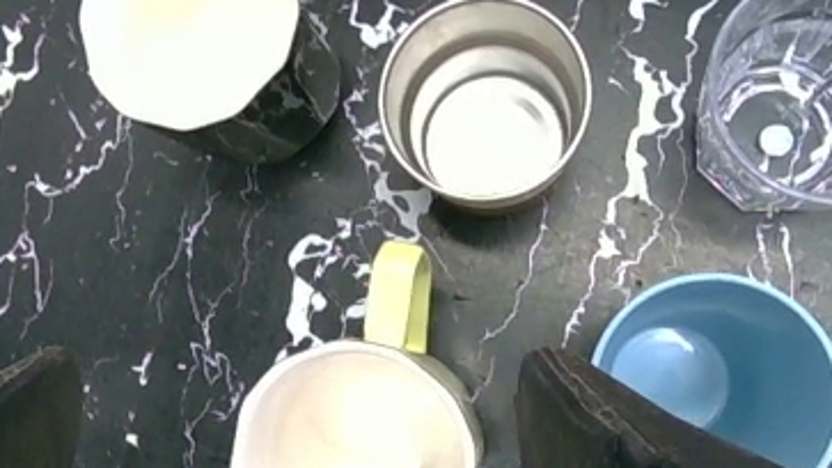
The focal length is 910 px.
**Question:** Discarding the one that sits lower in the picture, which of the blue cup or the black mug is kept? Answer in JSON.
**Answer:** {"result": "the black mug"}

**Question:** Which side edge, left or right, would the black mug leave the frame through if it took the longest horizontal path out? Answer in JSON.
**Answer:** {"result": "right"}

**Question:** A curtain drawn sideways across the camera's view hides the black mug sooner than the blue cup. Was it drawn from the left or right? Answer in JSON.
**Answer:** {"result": "left"}

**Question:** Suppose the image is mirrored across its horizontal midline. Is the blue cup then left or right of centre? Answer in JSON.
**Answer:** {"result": "right"}

